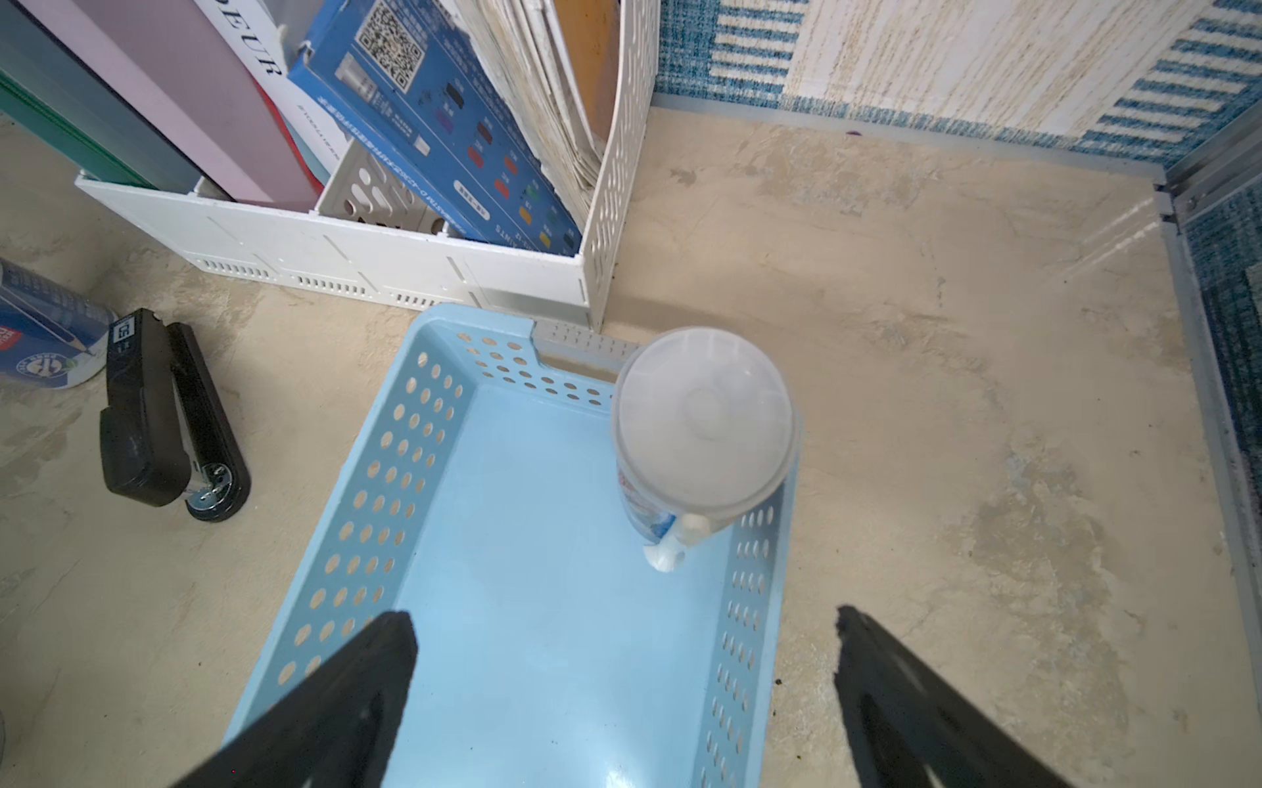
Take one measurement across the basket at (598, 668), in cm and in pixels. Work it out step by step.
Physical size ≈ 21.6 cm
Edge pixels: (320, 519), (778, 628)
Apparent size = sqrt((778 - 320)^2 + (628 - 519)^2) = 471 px
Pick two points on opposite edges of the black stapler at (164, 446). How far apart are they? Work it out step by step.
Physical size ≈ 13.7 cm
Edge pixels: (116, 322), (191, 514)
Apparent size = sqrt((191 - 116)^2 + (514 - 322)^2) = 206 px
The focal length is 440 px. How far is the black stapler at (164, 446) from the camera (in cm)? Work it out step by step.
Depth = focal length * physical size / apparent size = 440 * 13.7 / 206 = 29.3 cm
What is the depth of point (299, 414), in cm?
32.2
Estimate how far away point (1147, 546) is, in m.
0.274
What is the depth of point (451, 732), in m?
0.253
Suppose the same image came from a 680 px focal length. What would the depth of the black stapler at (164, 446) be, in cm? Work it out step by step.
Depth = focal length * physical size / apparent size = 680 * 13.7 / 206 = 45.2 cm
